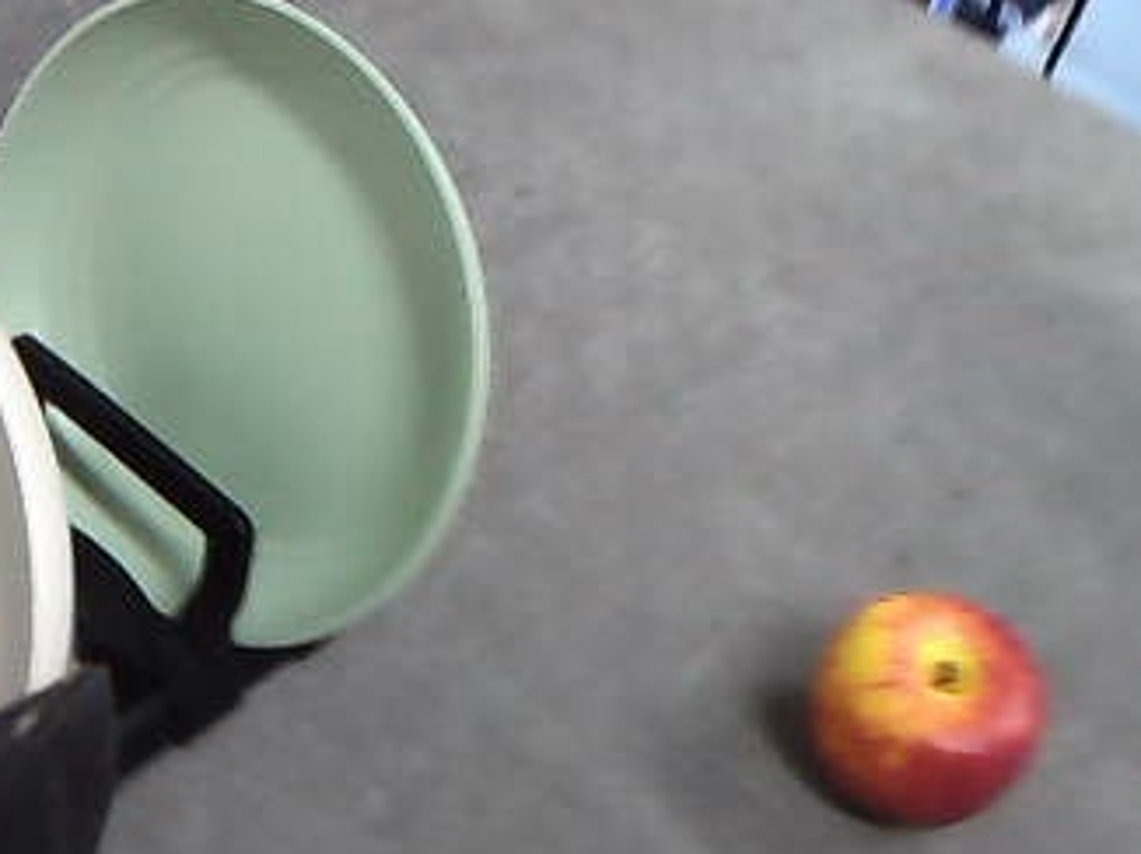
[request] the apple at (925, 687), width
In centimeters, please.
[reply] 7.3cm
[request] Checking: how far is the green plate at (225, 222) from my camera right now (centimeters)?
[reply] 50.2cm
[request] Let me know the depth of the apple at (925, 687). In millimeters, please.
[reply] 499mm
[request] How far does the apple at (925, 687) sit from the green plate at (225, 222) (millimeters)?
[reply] 265mm
